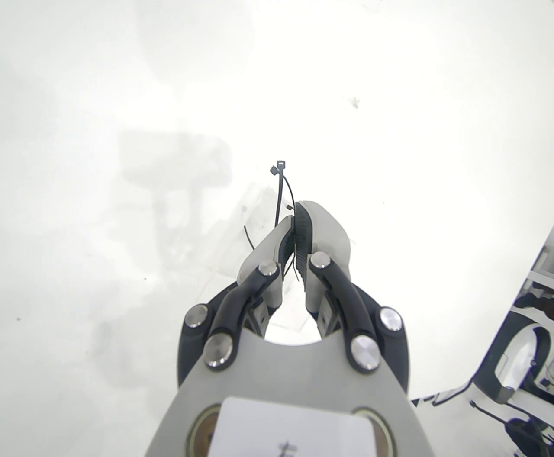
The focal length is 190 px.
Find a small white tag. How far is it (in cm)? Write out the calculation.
Location: (251, 427)
Edges: (216, 426), (372, 426)
Apparent size = 372 - 216 = 156 px
Physical size ~ 3.6 cm
Depth = focal length * physical size / apparent size = 190 * 3.6 / 156 = 4.4 cm
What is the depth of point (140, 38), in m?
0.119
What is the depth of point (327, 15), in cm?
14.8
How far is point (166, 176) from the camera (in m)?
0.143
